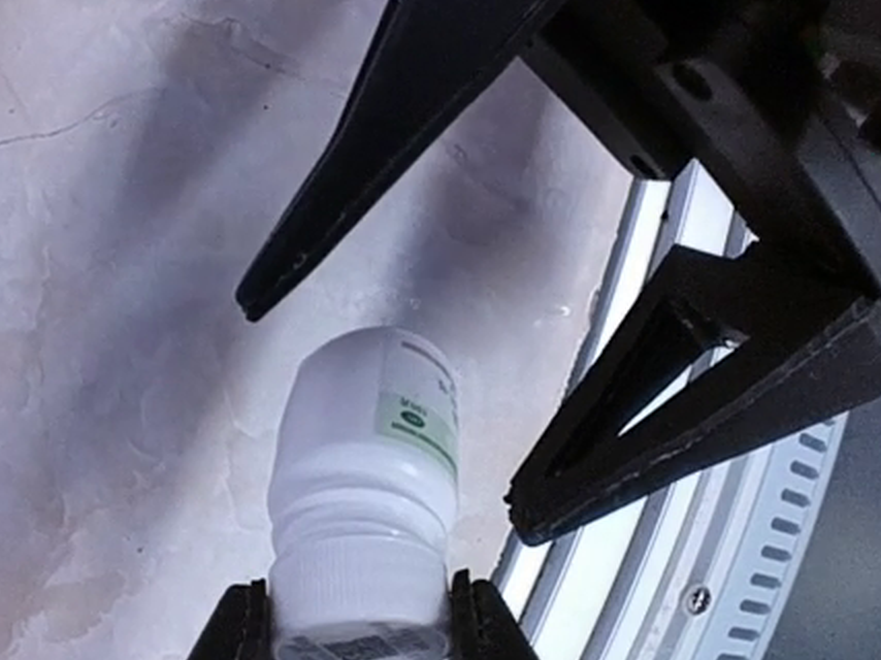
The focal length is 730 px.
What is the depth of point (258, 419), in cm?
18.9
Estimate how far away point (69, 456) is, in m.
0.177
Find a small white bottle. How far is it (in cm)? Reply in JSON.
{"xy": [362, 489], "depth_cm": 9.4}
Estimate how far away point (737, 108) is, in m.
0.095
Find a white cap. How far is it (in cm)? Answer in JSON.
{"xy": [357, 601], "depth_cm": 8.0}
